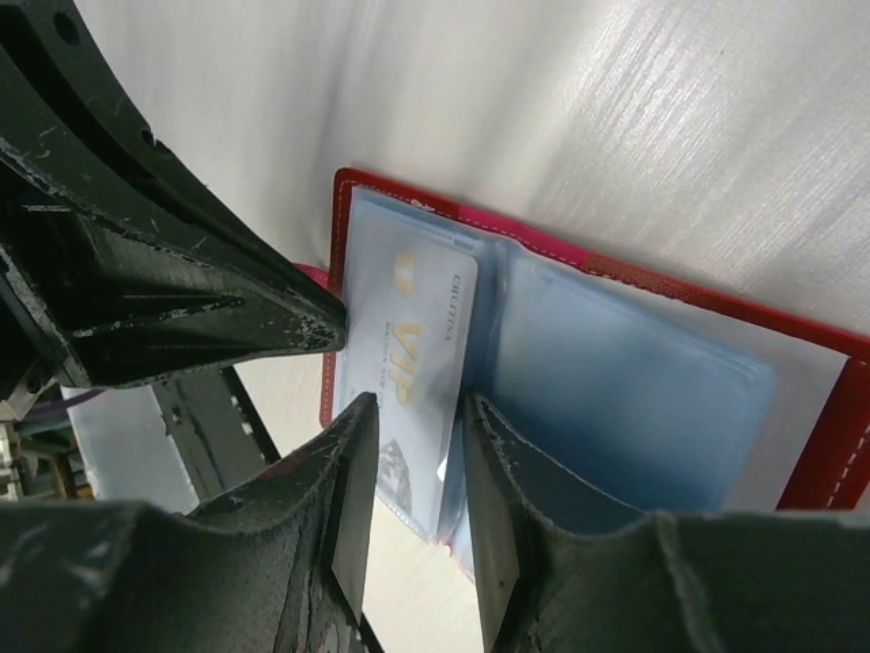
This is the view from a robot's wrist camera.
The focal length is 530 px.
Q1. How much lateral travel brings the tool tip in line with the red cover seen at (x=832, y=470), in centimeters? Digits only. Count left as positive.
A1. -7

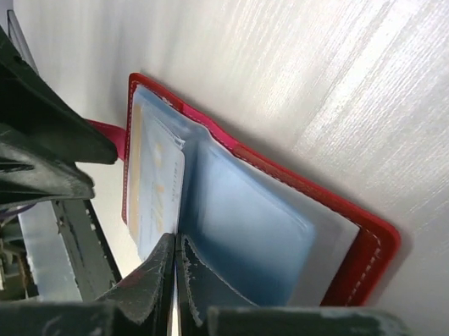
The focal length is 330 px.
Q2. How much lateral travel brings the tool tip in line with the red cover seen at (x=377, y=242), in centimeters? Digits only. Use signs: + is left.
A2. -5

